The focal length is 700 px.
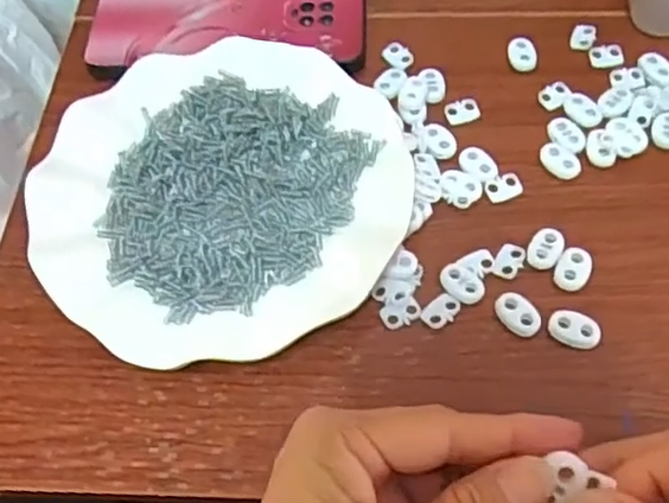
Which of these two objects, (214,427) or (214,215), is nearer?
(214,427)

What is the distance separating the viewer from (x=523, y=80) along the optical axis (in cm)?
40.3

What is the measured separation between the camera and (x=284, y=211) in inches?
13.97

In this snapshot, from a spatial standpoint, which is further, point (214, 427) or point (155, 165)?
point (155, 165)

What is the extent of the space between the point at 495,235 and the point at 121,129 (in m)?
0.204

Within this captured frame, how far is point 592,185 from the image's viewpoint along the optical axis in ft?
1.186

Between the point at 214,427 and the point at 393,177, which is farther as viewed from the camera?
the point at 393,177

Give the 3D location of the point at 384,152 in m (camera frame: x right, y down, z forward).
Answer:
(0.026, -0.051, 0.361)

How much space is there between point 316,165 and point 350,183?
0.021 metres

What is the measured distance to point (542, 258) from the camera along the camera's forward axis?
34.0 cm

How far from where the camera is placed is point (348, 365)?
1.063 ft

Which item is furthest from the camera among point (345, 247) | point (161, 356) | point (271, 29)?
point (271, 29)

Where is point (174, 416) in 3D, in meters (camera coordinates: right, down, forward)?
(-0.072, 0.075, 0.318)

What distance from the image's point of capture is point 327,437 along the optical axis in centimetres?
21.6

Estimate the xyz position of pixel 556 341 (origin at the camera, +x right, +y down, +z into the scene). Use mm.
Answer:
(102, 41, 322)

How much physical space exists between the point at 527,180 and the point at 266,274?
0.473 feet

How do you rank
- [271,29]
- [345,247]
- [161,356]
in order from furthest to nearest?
[271,29], [345,247], [161,356]

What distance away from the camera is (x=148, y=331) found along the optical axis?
0.313 metres

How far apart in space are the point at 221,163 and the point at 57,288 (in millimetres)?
102

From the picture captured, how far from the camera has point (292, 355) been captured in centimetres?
32.5

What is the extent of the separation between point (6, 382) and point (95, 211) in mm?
92

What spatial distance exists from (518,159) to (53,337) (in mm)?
250

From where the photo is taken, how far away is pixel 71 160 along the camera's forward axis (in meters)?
0.366
